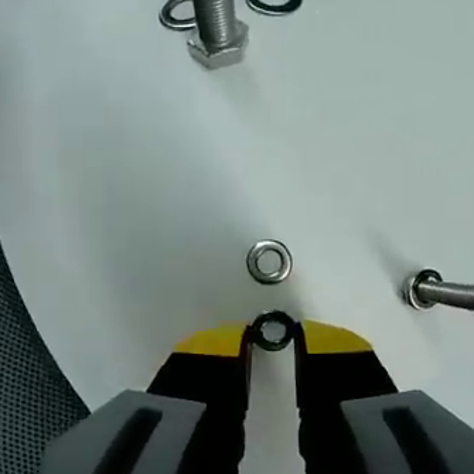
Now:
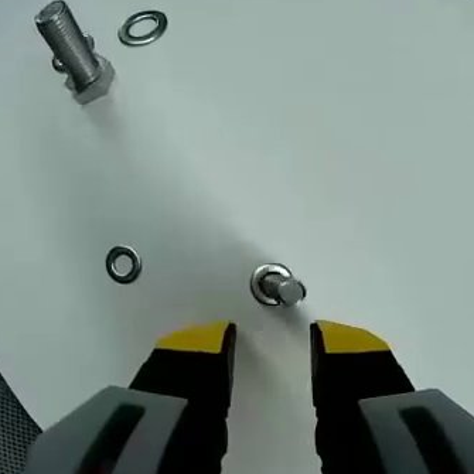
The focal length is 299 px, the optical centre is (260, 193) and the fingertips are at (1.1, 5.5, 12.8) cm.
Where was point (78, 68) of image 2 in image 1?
[215, 26]
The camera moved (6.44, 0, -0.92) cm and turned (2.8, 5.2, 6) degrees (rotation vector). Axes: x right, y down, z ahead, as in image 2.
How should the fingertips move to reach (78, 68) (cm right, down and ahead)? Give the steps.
In image 1: (215, 26)
Lens distortion: too large to triangulate
Estimated depth ≈ 13.9 cm
Right of the camera ≈ -10.6 cm
Down from the camera ≈ -7.3 cm
From the fingertips = (right, down, depth) - fingertips = (-10.6, -7.3, 13.9) - (1.1, 5.5, 12.8) = (-11.7, -12.8, 1.1) cm
Would the fingertips close on that exact spot? no
